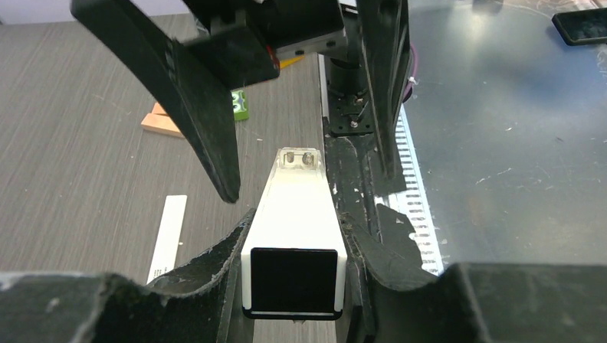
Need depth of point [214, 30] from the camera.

Around 17.2 cm.

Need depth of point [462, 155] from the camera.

Around 46.7 cm.

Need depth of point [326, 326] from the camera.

Around 35.9 cm.

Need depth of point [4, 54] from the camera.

Around 65.8 cm.

